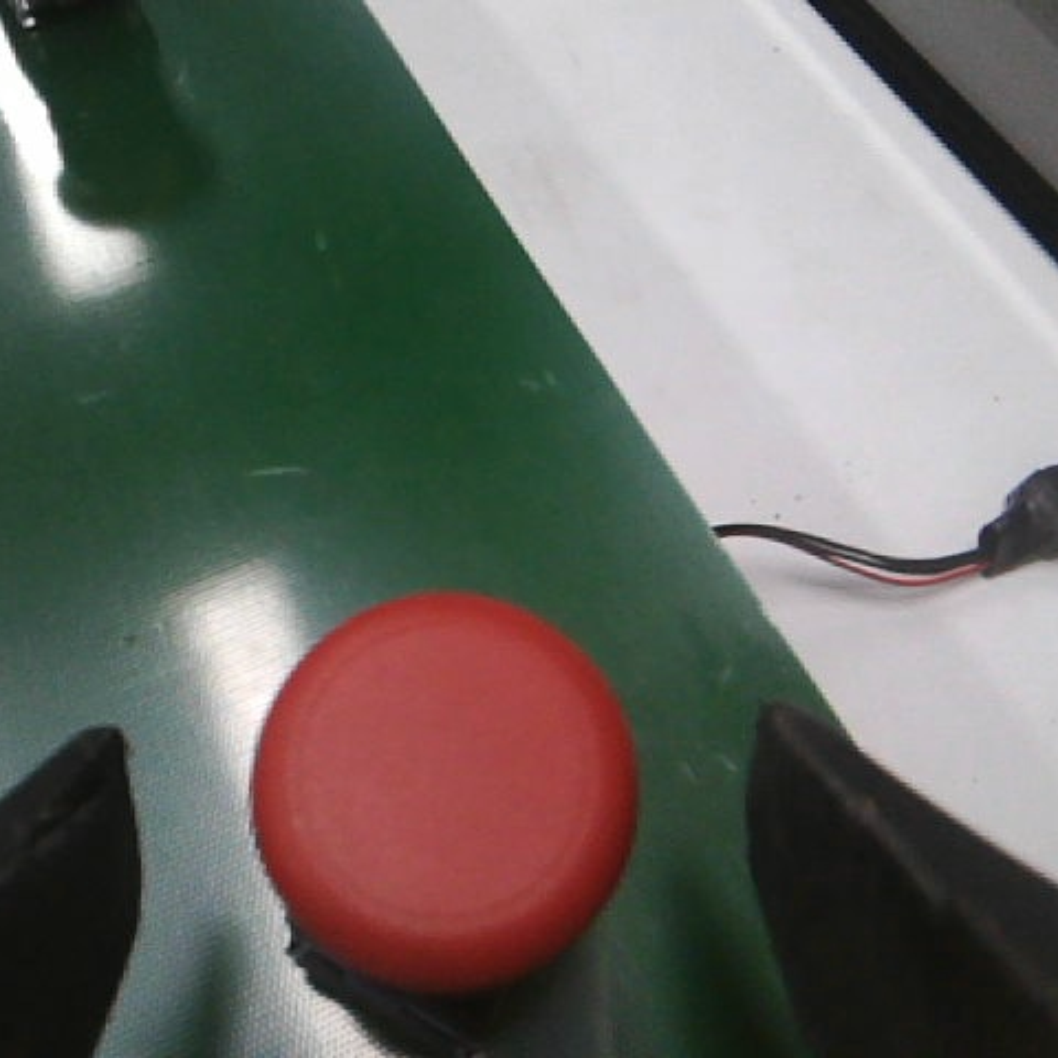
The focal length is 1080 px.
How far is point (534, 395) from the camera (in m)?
0.22
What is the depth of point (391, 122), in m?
0.26
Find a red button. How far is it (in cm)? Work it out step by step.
Pixel: (444, 792)
Endpoints: (357, 970), (534, 615)
Size in the image = sqrt((534 - 357)**2 + (970 - 615)**2) = 397 px
True size ~ 4.1 cm
Depth = focal length * true size / size in the image = 1080 * 4.1 / 397 = 11.2 cm
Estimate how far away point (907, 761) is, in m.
0.25
